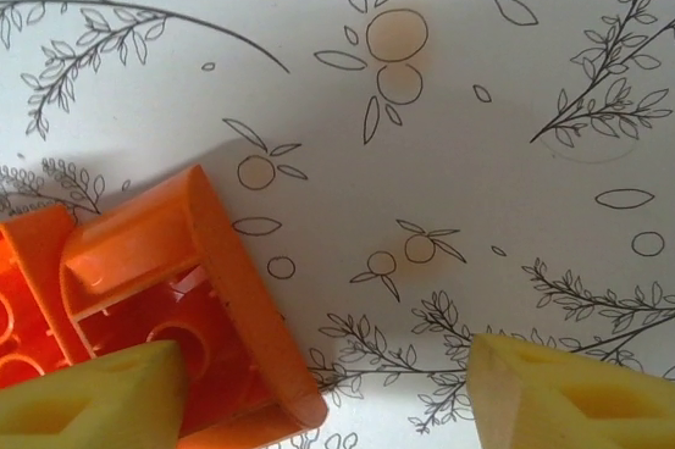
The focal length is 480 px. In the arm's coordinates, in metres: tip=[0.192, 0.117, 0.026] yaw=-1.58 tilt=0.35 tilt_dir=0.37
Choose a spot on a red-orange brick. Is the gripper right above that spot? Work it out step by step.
Red-orange brick: pixel (183, 311)
Going straight down, the gripper lands at: (335, 321)
Offset right in the picture ≈ -0.029 m
Offset up in the picture ≈ 0.009 m
Picture right, in the arm's axes = (cos(yaw), sin(yaw)) = (cos(-1.58), sin(-1.58)) = (-0.009, -1.000)
Picture up, in the arm's axes = (-sin(yaw), cos(yaw)) = (1.000, -0.009)
Move = offset right · picture right + offset up · picture up = -0.029 · (-0.009, -1.000) + 0.009 · (1.000, -0.009) = (0.009, 0.029) m
Goal = tip + move = (0.192, 0.117) + (0.009, 0.029) = (0.201, 0.146) m
Length of the move = √(0.009² + 0.029²) = 0.030 m
Lined up (within 0.02 m)? 0.030 ≥ 0.02, so no
